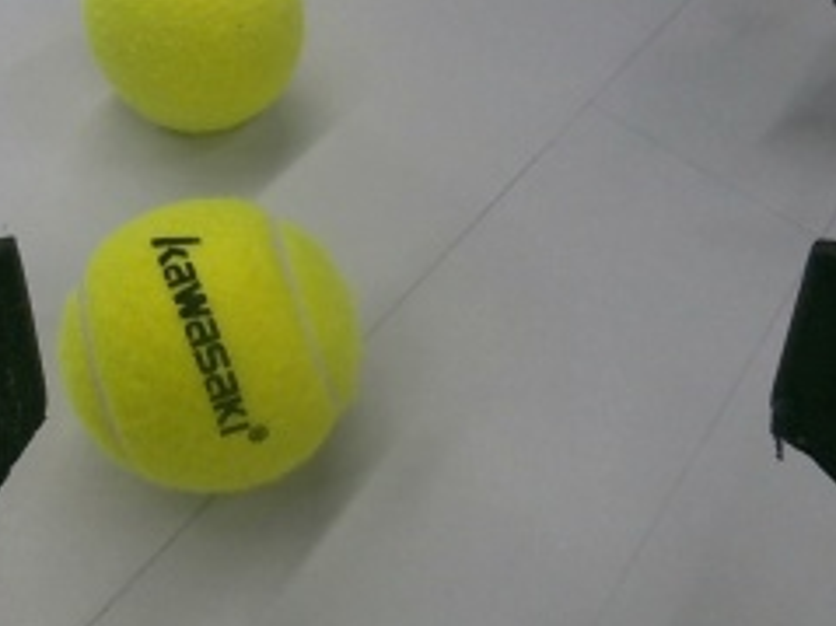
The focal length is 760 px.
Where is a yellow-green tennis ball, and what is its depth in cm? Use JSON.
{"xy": [194, 5], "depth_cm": 20.6}
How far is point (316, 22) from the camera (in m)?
0.29
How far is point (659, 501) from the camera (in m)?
0.20
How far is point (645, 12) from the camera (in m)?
0.31
